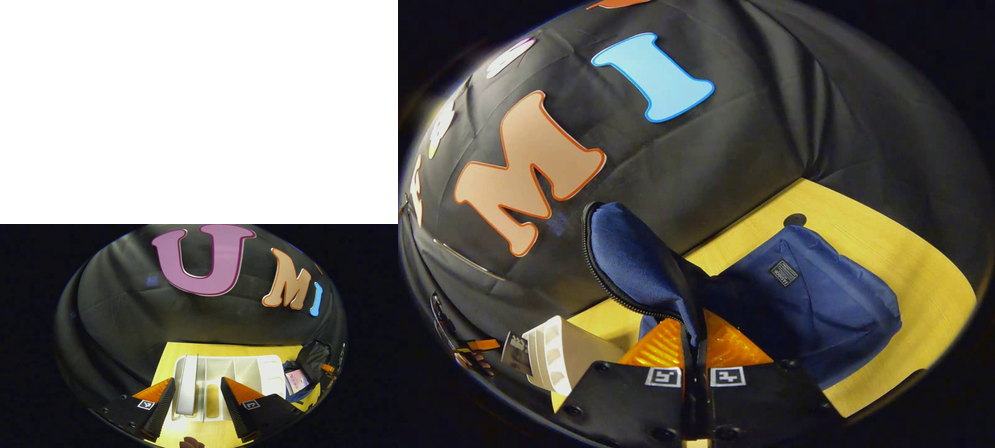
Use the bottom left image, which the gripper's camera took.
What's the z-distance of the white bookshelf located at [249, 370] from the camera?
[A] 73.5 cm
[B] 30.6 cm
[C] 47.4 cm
[B]
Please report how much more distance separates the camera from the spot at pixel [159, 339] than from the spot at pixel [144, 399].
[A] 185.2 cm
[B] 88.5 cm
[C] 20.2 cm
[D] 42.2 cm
[D]
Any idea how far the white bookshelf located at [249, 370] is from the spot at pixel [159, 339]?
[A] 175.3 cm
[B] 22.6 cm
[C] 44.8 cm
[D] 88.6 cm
[C]
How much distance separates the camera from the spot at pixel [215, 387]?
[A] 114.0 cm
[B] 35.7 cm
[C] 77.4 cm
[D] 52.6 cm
[B]
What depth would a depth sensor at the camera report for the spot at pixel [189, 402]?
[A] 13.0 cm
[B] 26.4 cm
[A]
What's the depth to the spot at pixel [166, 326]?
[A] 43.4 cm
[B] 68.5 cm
[A]
